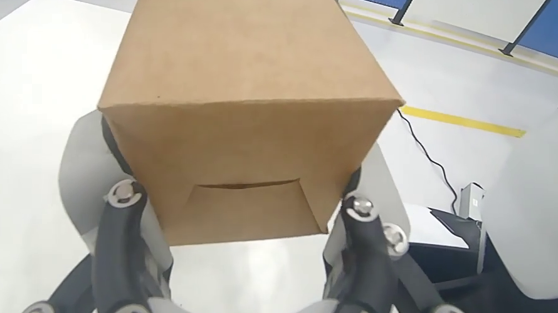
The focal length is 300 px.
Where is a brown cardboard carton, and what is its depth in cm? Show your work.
Position in the image: (244, 69)
Edges: (101, 113), (393, 113)
Span in the image = 393 - 101 = 292 px
Actual span ≈ 7.9 cm
Distance from the camera = focal length · actual span / span in the image = 300 · 7.9 / 292 = 8.1 cm
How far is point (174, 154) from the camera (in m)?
0.089
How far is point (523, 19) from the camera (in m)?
3.072
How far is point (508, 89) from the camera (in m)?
2.484
